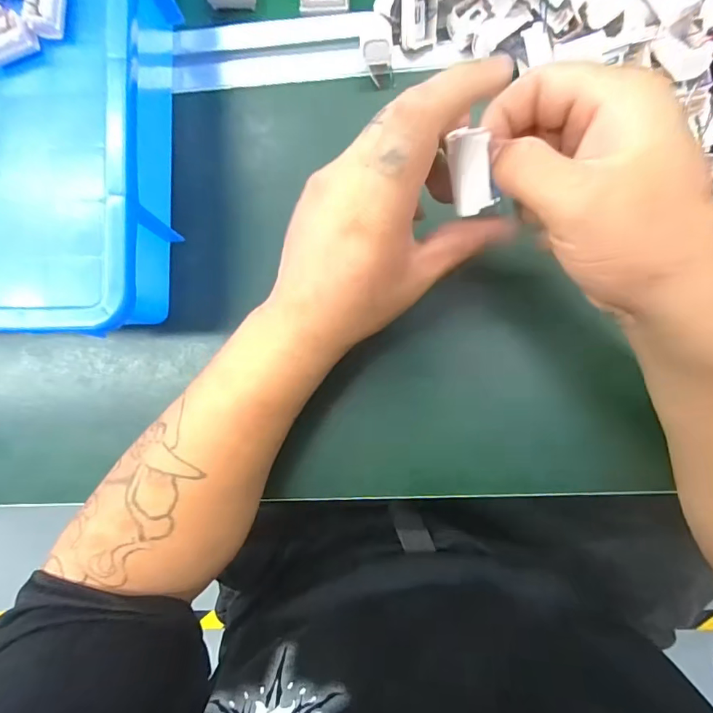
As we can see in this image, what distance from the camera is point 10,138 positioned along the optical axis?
0.32m

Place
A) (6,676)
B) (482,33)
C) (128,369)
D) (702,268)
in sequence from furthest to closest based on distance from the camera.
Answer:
1. (128,369)
2. (482,33)
3. (6,676)
4. (702,268)

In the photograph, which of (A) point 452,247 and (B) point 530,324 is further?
(B) point 530,324

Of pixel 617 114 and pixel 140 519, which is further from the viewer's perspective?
pixel 140 519

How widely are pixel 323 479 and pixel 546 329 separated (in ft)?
0.65

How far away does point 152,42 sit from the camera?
275 millimetres

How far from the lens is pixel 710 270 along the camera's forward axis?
0.17 meters

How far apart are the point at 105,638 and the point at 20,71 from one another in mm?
382

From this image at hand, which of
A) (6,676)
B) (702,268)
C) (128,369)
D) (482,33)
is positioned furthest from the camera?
(128,369)

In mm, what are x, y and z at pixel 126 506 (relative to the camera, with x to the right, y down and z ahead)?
(-133, 87, 244)

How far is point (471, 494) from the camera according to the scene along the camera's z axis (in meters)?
0.32

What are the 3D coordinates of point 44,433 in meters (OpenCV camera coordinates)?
(-0.240, 0.060, 0.329)

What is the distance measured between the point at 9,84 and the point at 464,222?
34.0cm

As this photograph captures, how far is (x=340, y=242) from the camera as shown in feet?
0.66

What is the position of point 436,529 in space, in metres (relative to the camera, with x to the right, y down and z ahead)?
(0.071, 0.154, 0.369)

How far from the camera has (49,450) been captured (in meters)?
0.33

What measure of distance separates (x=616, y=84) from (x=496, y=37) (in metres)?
0.14

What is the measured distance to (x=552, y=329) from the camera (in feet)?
1.03

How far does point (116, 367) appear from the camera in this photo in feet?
1.07

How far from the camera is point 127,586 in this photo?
24.2cm

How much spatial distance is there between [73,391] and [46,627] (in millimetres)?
164

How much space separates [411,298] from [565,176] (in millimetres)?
88

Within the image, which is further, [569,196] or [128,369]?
[128,369]
